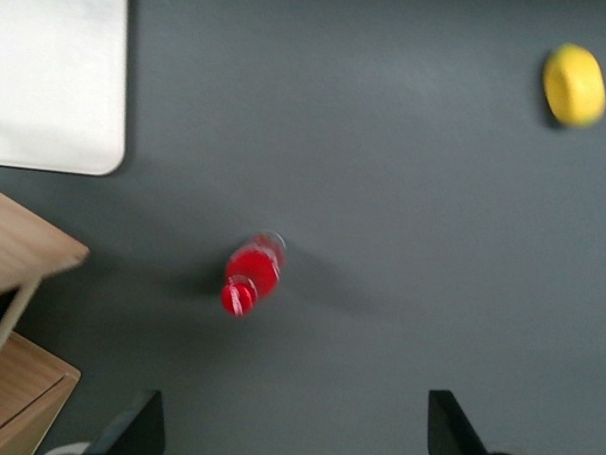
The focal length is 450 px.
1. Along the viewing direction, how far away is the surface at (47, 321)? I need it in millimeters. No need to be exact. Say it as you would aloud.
Six hundred three millimetres.
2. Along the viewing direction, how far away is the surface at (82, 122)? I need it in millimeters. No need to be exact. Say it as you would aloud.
Five hundred fifty-five millimetres.
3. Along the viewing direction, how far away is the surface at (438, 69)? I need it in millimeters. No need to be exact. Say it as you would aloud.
Five hundred twenty-six millimetres.
